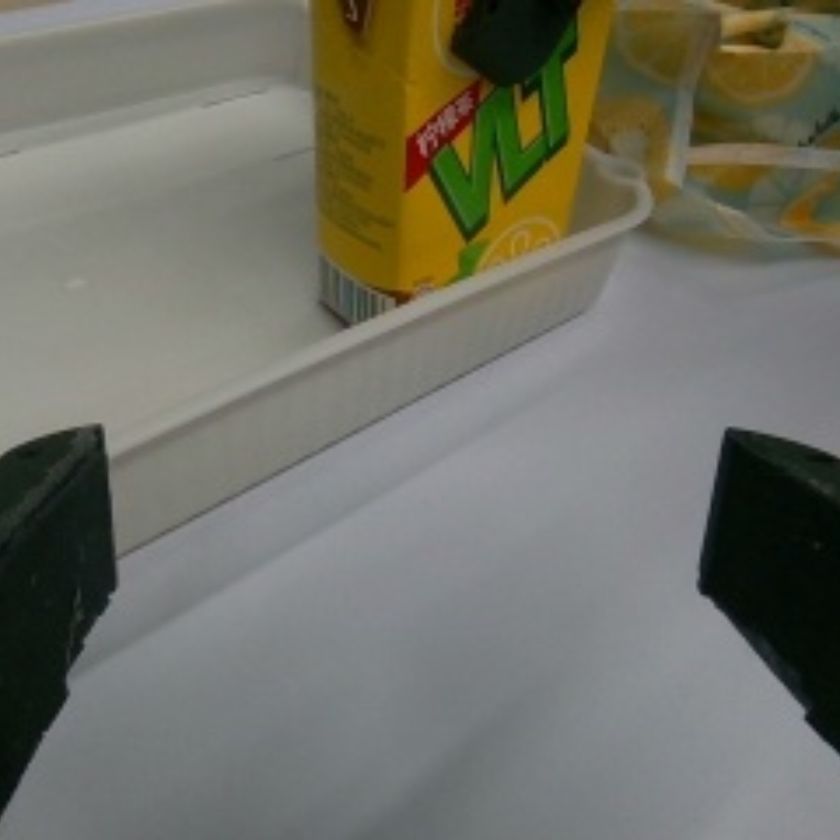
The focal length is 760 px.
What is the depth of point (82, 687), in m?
0.157
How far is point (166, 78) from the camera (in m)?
0.318
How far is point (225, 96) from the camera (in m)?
0.332
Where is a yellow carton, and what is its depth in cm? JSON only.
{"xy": [449, 152], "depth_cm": 18.8}
